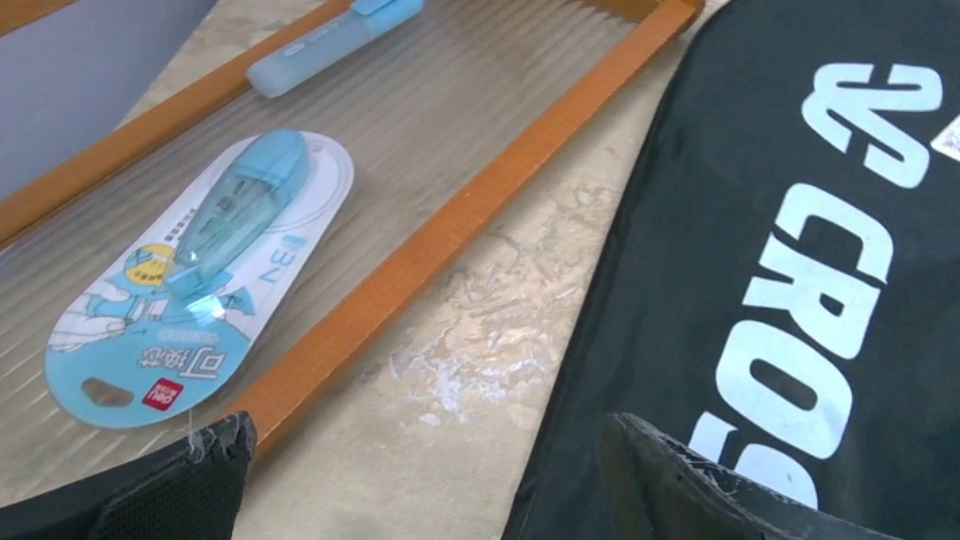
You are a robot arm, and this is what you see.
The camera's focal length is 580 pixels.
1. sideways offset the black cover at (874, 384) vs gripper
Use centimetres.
right: 16.7
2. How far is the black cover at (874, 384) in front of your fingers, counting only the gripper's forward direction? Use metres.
0.055
